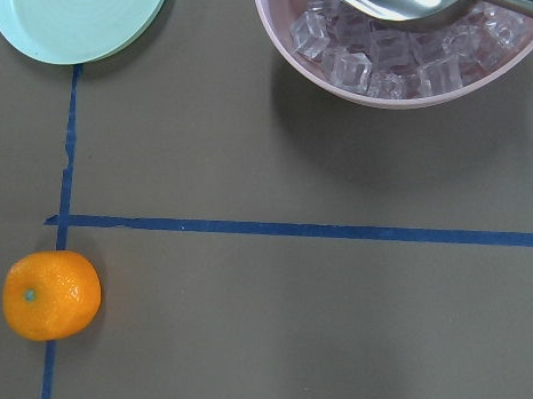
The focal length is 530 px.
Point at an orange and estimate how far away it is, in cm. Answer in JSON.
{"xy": [52, 295], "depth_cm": 40.7}
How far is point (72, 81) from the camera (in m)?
0.483
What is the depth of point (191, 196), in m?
0.448
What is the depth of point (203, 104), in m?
0.455
